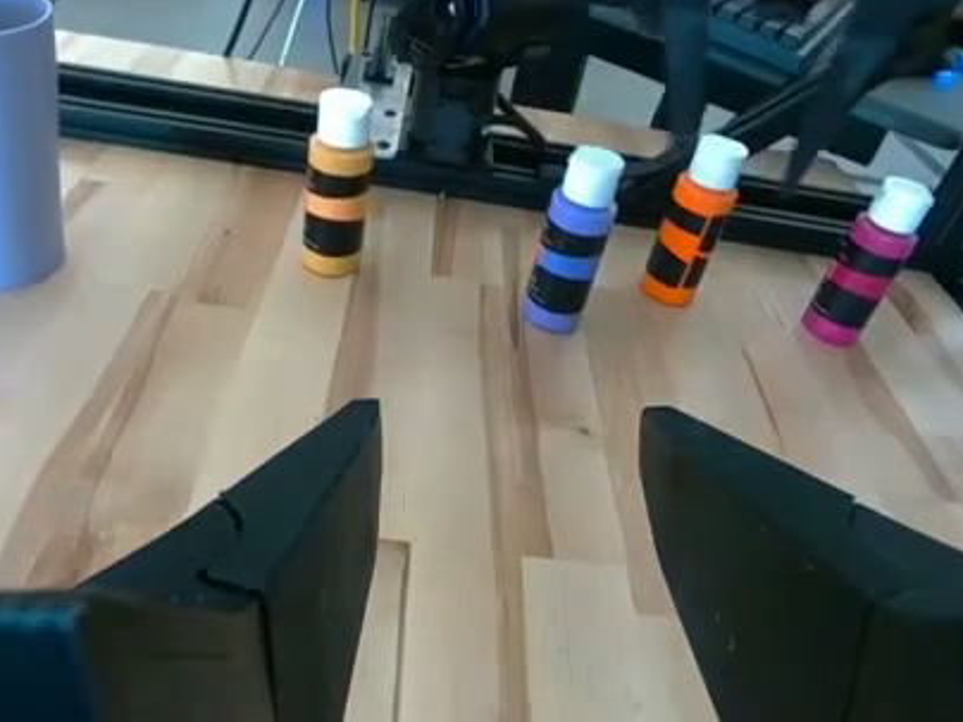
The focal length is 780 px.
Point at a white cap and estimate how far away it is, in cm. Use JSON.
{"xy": [592, 172], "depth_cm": 37.6}
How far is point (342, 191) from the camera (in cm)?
40.0
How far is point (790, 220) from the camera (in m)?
0.541
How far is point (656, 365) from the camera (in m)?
0.415
